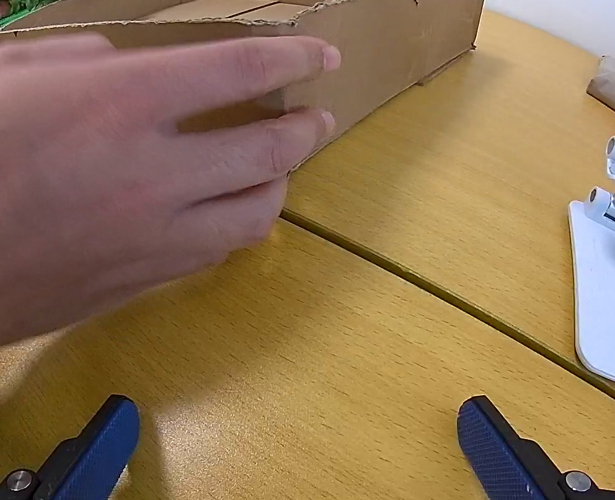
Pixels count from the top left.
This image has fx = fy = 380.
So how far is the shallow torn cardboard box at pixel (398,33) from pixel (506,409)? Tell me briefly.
About 19.4 centimeters.
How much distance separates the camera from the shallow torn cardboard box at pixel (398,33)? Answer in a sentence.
It's 18.8 centimeters away.
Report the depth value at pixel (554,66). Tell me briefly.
About 37.7 centimeters from the camera.
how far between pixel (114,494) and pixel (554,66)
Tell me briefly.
Just about 57.4 centimeters.
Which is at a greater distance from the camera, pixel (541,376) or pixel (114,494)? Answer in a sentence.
Pixel (541,376) is further away.
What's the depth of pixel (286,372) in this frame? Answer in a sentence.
Its depth is about 11.4 centimeters.
